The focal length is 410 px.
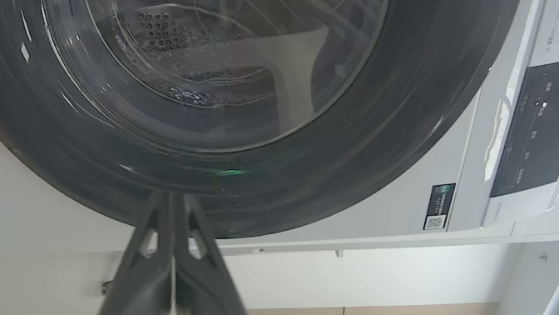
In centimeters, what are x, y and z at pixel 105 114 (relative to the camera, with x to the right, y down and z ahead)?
(-16.7, -4.0, 36.8)

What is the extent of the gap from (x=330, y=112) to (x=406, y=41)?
0.287ft

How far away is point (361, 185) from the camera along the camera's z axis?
1.284 ft

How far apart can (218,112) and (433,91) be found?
190 mm

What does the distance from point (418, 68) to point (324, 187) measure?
4.99 inches

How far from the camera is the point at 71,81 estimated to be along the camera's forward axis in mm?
348

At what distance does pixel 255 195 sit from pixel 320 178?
0.06 meters

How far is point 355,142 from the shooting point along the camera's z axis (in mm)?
396

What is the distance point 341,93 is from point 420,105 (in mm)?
66

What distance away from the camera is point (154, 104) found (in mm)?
399

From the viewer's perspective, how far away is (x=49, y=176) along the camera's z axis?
355 mm

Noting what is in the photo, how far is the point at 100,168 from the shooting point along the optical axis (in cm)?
36.7

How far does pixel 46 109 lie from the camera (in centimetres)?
33.3

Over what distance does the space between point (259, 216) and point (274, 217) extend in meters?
0.01

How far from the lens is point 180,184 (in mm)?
396

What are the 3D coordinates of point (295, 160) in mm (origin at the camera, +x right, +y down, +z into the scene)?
(14, 5, 407)

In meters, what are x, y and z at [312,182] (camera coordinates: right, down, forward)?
(0.028, 0.025, 0.398)

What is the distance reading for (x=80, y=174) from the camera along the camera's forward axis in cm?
36.2
